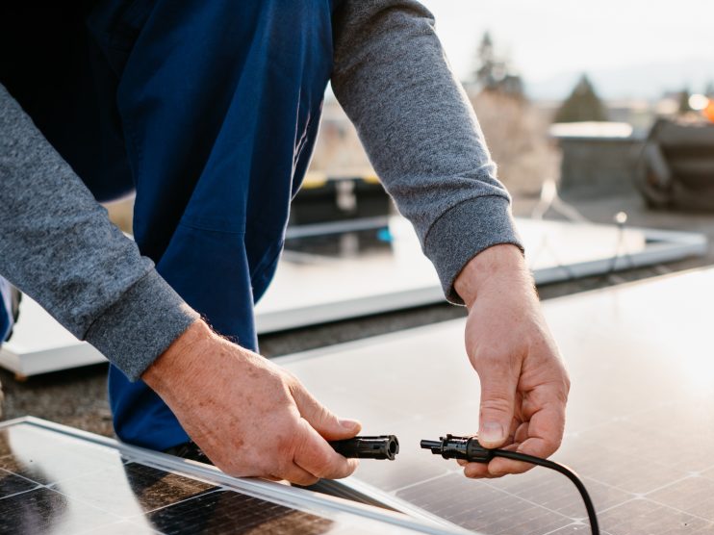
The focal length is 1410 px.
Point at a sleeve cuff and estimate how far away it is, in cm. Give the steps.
Position in the image: (140, 325)
Opposite edges: (105, 357), (176, 292)
Size in pixels = √((176 - 105)² + (357 - 292)²) = 96 px
Actual size ≈ 8.5 cm
Depth = focal length · actual size / size in pixels = 1410 · 8.5 / 96 = 124.8 cm
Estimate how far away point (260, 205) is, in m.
1.54
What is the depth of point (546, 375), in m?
1.34
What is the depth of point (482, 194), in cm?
145.7
